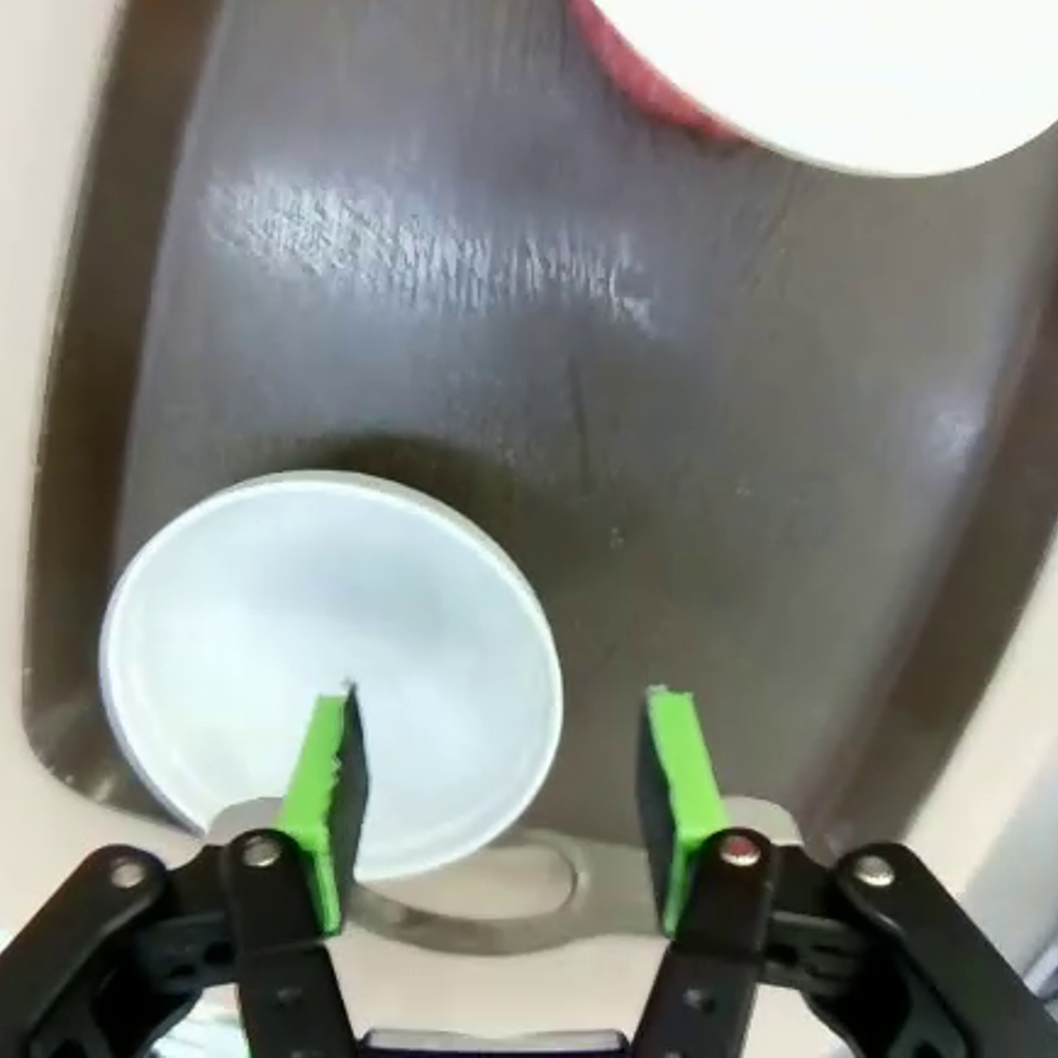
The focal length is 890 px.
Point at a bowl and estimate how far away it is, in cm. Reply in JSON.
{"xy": [284, 647], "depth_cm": 24.7}
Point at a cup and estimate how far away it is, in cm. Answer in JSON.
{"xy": [842, 8], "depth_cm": 10.5}
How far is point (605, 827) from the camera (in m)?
0.285
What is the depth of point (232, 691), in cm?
24.2
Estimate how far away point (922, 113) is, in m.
0.109
